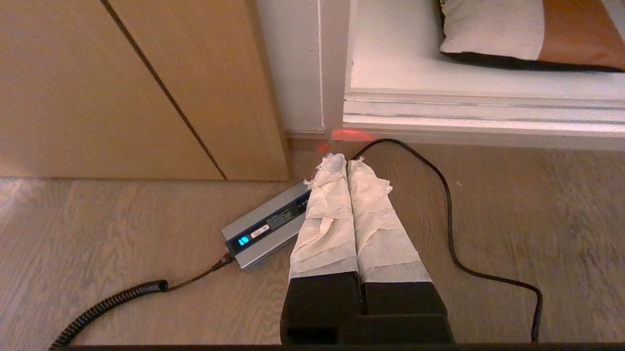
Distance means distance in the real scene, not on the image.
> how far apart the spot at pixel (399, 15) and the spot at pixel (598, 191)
about 69.2 cm
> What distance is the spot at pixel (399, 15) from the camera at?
about 92.1 cm
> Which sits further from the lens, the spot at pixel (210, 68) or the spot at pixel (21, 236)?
the spot at pixel (21, 236)
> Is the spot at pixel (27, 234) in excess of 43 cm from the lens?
yes
